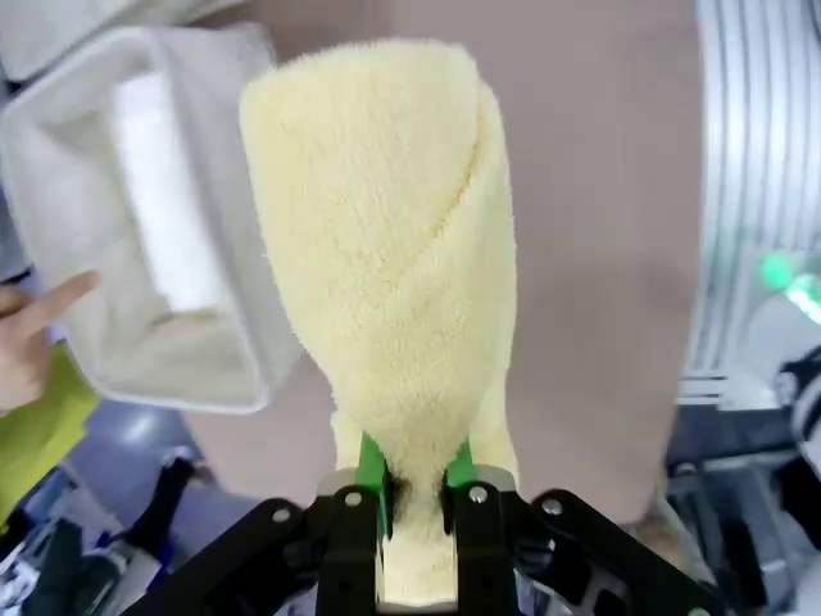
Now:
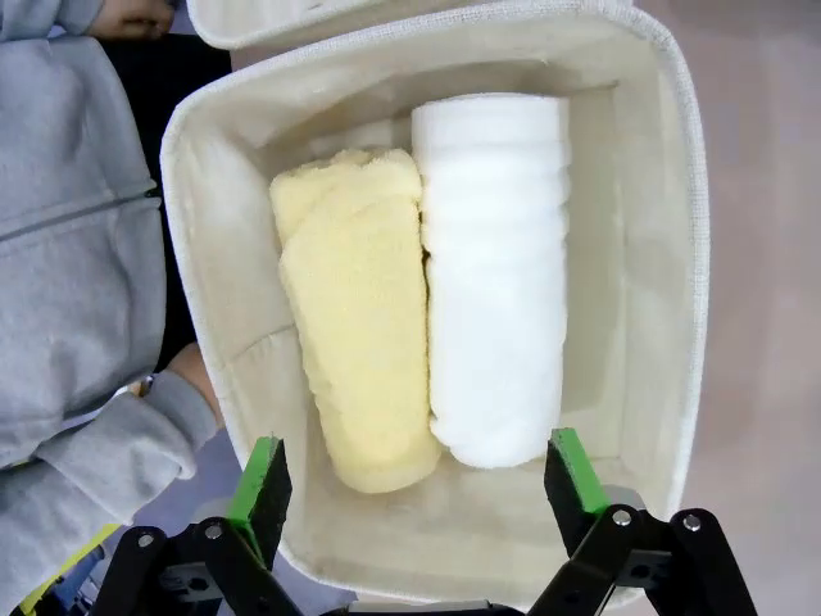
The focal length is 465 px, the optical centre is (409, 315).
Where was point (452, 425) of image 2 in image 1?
[162, 279]
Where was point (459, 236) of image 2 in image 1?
[143, 157]
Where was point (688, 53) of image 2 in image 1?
out of view
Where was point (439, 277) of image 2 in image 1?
[139, 183]
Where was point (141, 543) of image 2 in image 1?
on the gripper
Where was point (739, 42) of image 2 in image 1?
out of view
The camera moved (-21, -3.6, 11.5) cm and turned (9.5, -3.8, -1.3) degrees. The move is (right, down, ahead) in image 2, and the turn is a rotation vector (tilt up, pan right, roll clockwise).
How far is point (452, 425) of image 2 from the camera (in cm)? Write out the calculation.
In image 1: (162, 279)
Lens distortion: too large to triangulate
Depth by eye: about 25.5 cm
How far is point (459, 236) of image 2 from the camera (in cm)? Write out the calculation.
In image 1: (143, 157)
Lens distortion: too large to triangulate
Depth by eye: about 22.4 cm
